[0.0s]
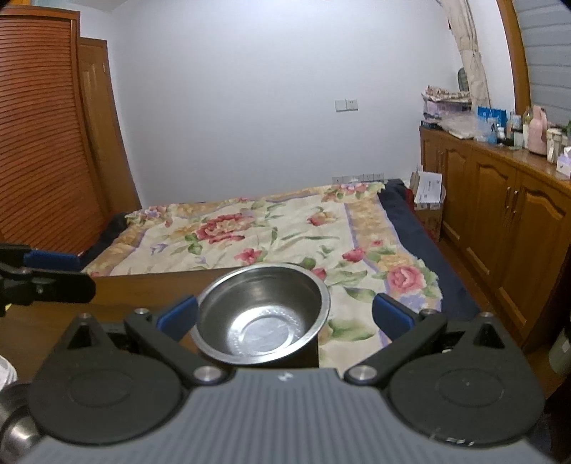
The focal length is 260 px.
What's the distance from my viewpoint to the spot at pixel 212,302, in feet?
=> 0.8
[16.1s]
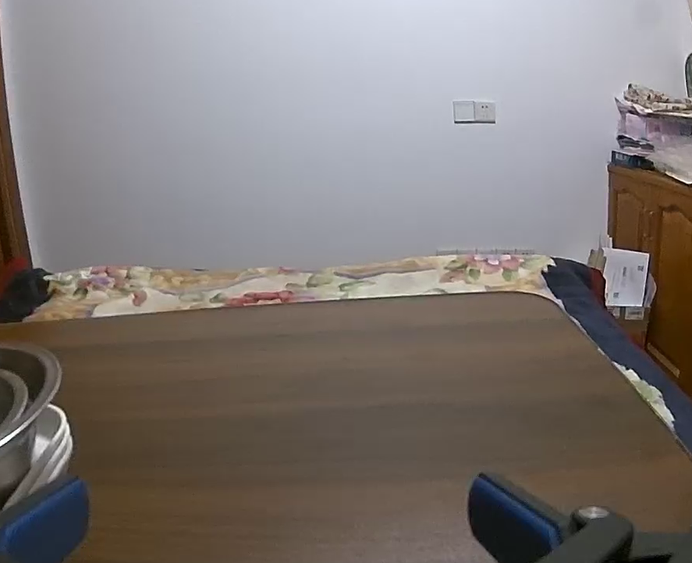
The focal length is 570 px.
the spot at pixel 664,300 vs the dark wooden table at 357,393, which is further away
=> spot at pixel 664,300
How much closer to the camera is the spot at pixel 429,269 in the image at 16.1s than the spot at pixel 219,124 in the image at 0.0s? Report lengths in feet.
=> 1.2
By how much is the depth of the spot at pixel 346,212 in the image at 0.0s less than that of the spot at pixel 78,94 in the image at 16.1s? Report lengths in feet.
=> 3.5
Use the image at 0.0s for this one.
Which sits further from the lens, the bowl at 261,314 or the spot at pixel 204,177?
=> spot at pixel 204,177
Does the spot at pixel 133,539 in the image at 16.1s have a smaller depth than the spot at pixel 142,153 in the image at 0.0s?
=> yes
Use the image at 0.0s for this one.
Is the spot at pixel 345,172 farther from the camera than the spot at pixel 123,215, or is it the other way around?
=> spot at pixel 345,172
